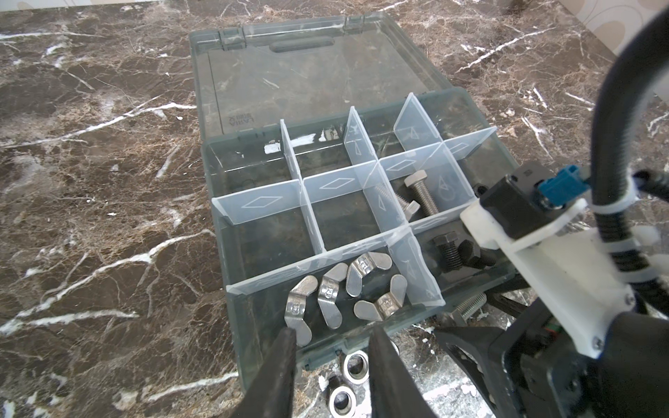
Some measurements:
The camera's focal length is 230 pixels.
Report the point-to-point distance between the dark grey organizer box seen at (231, 317) and the spot at (490, 101).
A: 42.0 cm
B: 19.7 cm
A
In three-dimensional space, how far apart are the spot at (208, 338) and the silver screw seen at (468, 307)?
A: 5.9 cm
B: 23.5 cm
C: 11.8 cm
D: 3.0 cm
B
The dark grey organizer box seen at (231, 317) or the silver screw seen at (468, 307), farther from camera?
A: the dark grey organizer box
B: the silver screw
B
how far is the spot at (366, 231) from the spot at (127, 400) in real life
A: 47.1 cm
B: 11.6 cm
C: 23.4 cm
C
Tell me how far into the scene the spot at (127, 400) sits, measured from the camera.
A: 10.1 cm
B: 5.7 cm
C: 17.9 cm
C
